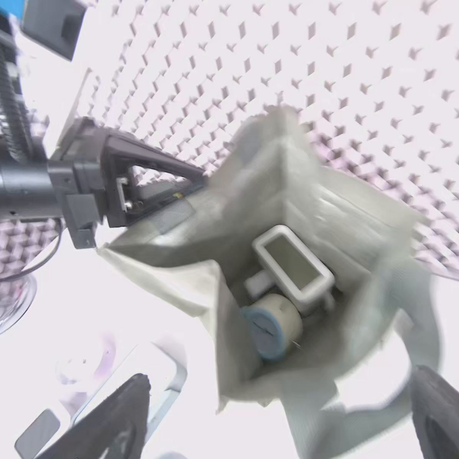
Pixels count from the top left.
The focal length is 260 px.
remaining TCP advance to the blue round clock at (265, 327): 209 millimeters
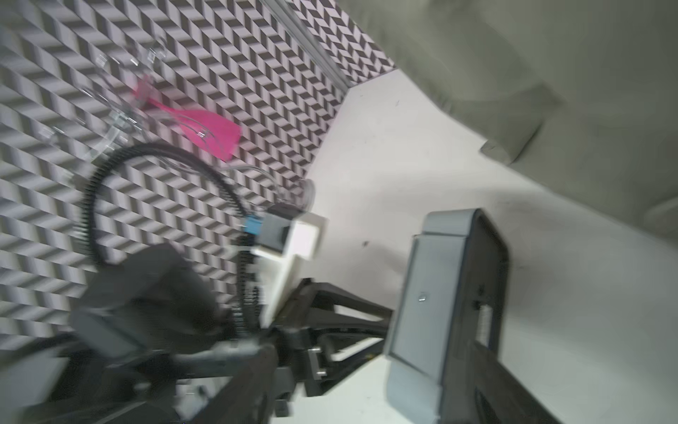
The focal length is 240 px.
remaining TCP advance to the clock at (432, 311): 54 millimeters
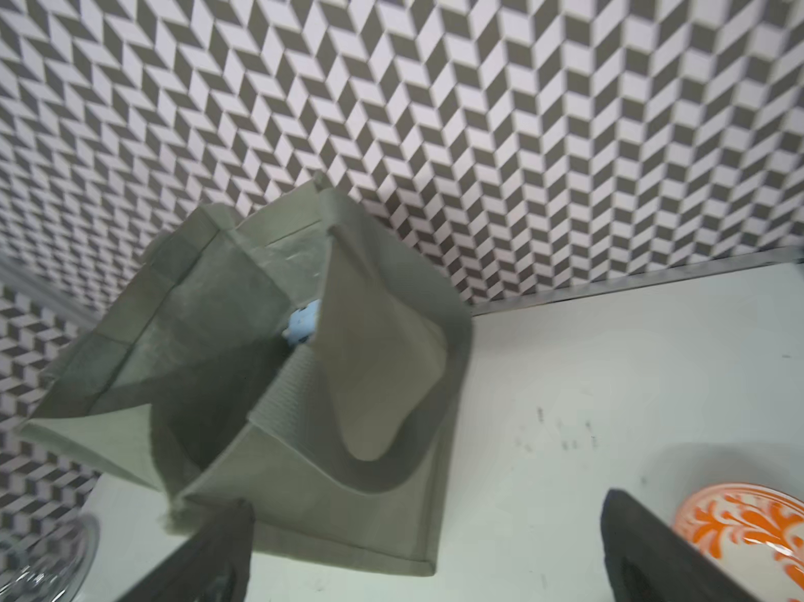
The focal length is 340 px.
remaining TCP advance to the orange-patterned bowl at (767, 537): 109 millimeters
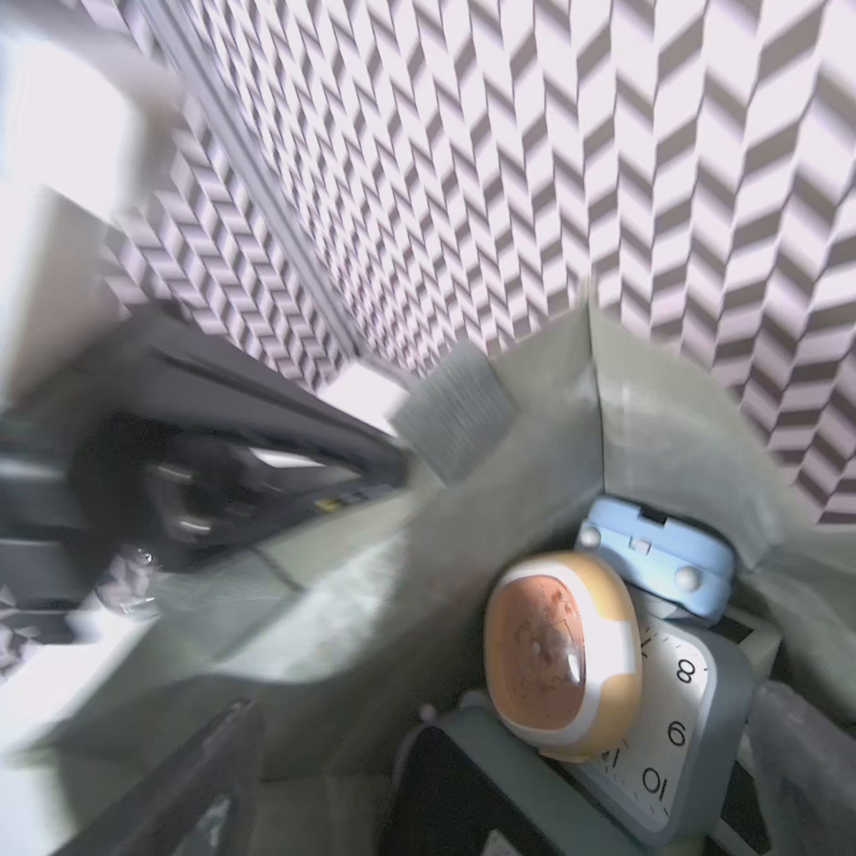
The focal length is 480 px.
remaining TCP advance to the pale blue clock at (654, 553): 94 millimeters
